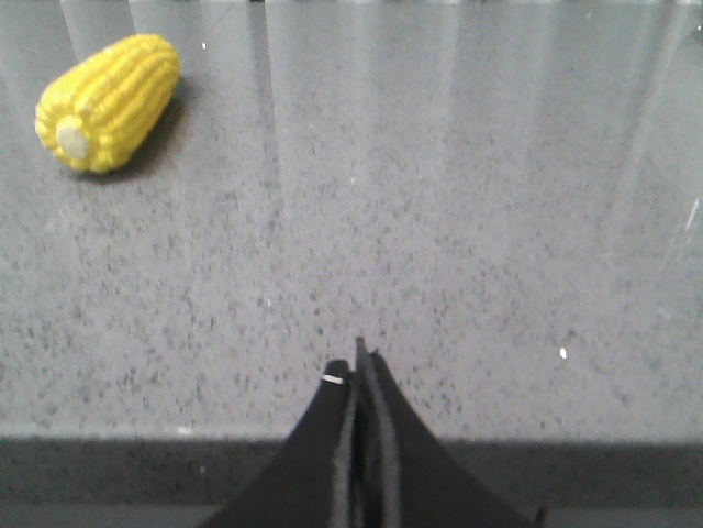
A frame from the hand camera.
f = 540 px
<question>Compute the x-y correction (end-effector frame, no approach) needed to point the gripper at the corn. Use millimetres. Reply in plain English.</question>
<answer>Correction is 131 millimeters left and 40 millimeters up.</answer>
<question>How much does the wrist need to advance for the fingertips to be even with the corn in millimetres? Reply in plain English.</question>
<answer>About 187 millimeters along the axis.</answer>
